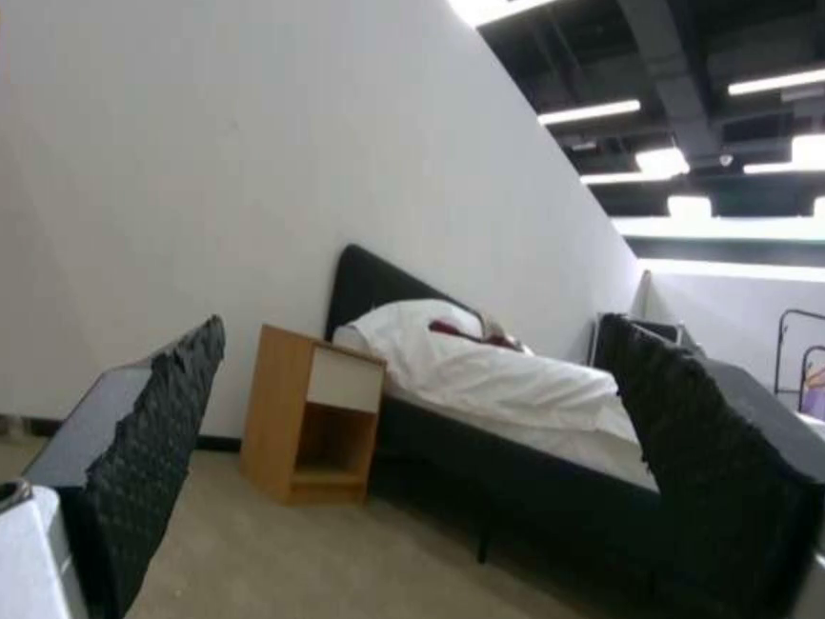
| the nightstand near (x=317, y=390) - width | 45.9 centimetres |
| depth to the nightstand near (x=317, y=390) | 149.0 centimetres |
